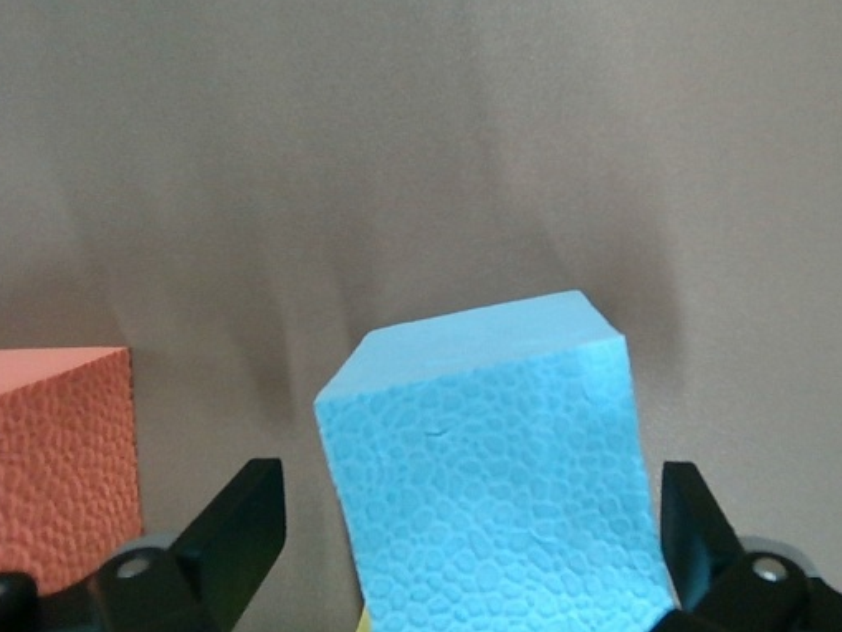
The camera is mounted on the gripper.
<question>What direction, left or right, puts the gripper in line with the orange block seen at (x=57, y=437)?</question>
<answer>left</answer>
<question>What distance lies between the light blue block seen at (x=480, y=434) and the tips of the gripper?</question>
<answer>2.3 in in a straight line.</answer>
